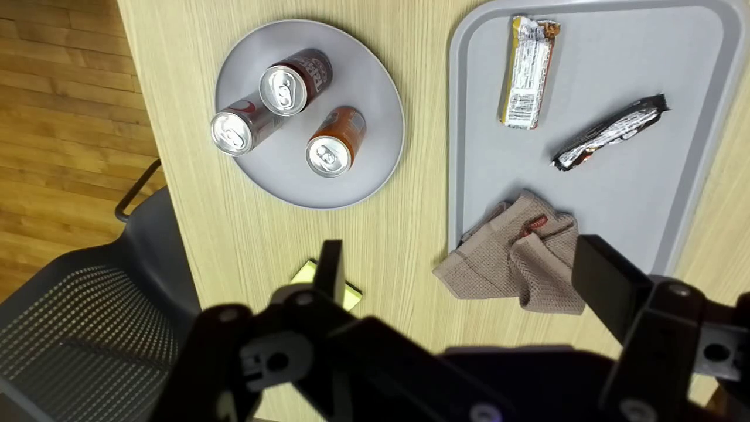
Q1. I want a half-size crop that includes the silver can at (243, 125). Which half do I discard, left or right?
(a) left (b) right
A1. (b) right

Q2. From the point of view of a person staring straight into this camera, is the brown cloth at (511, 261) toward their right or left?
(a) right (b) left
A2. (b) left

